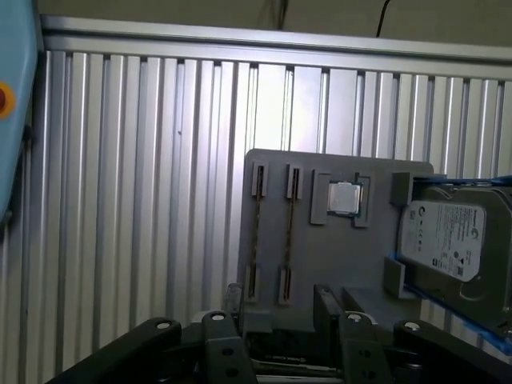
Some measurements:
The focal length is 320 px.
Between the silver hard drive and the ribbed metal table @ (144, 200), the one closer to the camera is the silver hard drive.
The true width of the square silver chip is 3 centimeters.
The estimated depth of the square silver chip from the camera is 33 centimeters.
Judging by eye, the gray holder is 34 centimeters from the camera.
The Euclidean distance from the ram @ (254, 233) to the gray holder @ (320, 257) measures 8 centimeters.
